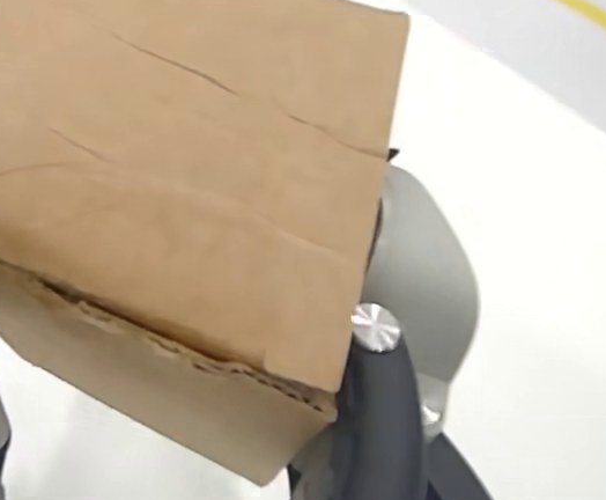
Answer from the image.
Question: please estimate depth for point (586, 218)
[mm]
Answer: Estimated at 395 millimeters.

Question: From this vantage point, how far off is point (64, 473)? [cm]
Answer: Looks like 24.5 centimeters.

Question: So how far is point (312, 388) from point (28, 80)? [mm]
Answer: 70 millimeters or so.

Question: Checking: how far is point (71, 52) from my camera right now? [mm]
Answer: Its depth is about 95 millimeters.

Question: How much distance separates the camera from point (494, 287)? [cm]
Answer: Approximately 35.2 centimeters.

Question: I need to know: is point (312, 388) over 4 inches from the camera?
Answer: no

